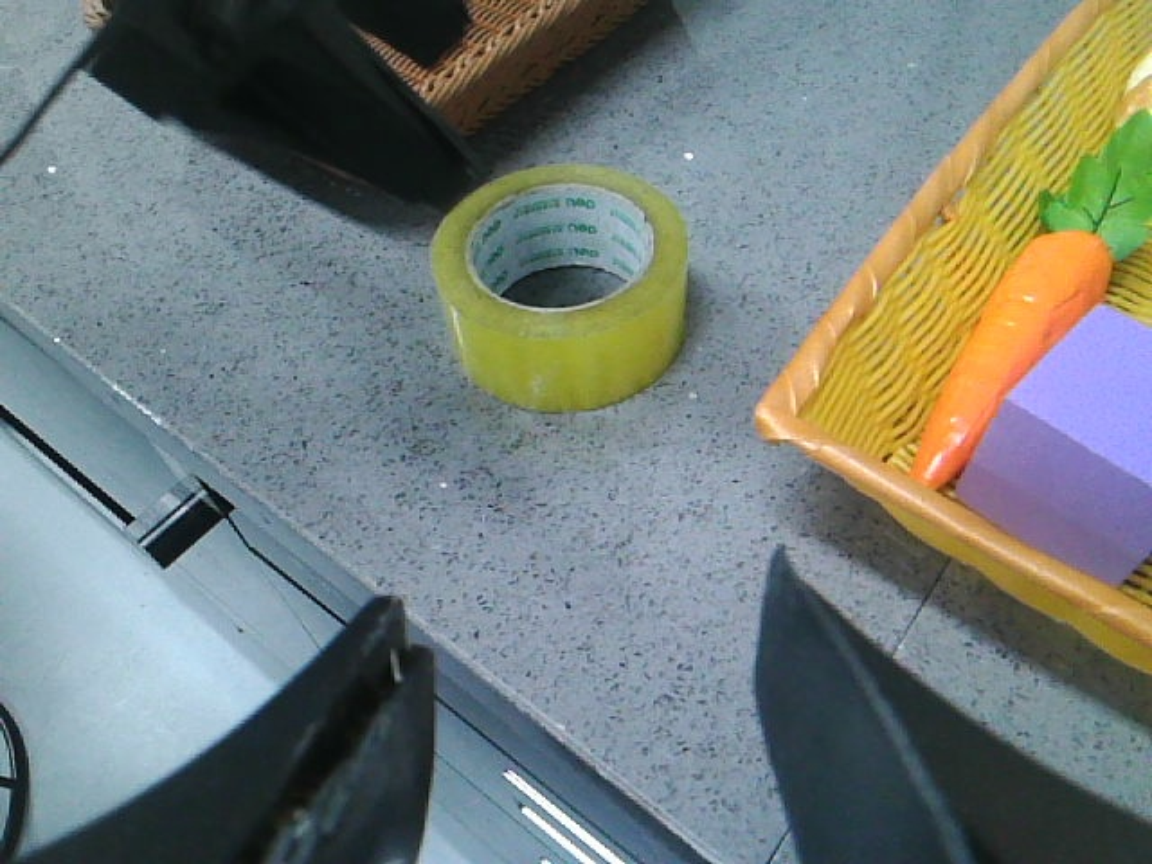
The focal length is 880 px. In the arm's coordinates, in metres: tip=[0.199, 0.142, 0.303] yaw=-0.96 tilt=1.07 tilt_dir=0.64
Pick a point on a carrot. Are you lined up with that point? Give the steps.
Carrot: pixel (1010, 342)
Spot straight below the gripper: below the picture
Gap right in the picture ≈ 0.157 m
Gap up in the picture ≈ 0.191 m
Picture right, in the arm's axes = (cos(yaw), sin(yaw)) = (cos(-0.96), sin(-0.96)) = (0.574, -0.819)
Picture up, in the arm's axes = (-sin(yaw), cos(yaw)) = (0.819, 0.574)
Move = gap right × picture right + gap up × picture up = 0.157 × (0.574, -0.819) + 0.191 × (0.819, 0.574) = (0.247, -0.019) m
New position = tip + move = (0.199, 0.142) + (0.247, -0.019) = (0.446, 0.123) m
Length of the move = √(0.247² + (-0.019)²) = 0.248 m
Lined up (within 0.02 m)? 0.248 ≥ 0.02, so no
